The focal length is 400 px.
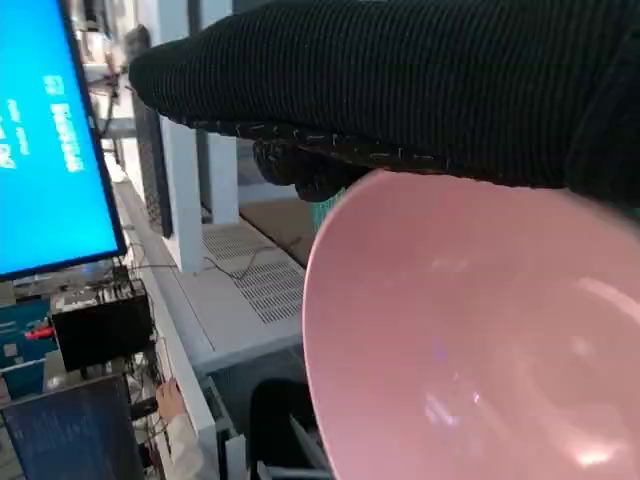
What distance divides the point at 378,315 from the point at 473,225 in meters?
0.063

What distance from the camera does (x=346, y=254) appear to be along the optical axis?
0.161 metres

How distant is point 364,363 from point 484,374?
0.174 ft

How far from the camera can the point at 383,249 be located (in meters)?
0.159

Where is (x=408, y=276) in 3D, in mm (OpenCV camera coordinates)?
(38, 16, 169)

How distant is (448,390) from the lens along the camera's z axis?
0.186 metres

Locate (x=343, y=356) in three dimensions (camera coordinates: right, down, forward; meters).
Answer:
(0.011, 0.054, 0.182)

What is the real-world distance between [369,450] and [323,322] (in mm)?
62

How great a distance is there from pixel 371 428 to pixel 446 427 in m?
0.034

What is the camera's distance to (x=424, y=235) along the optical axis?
15.1 centimetres

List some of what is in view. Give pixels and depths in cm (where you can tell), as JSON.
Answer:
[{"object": "bowl", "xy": [479, 350], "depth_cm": 17.7}, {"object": "glove", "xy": [399, 80]}, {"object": "blue screen", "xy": [46, 129]}]

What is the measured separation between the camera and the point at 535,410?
16.4 cm

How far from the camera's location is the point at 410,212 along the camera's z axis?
0.458 feet

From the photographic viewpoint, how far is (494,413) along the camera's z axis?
17.6cm

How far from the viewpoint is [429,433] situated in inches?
7.21
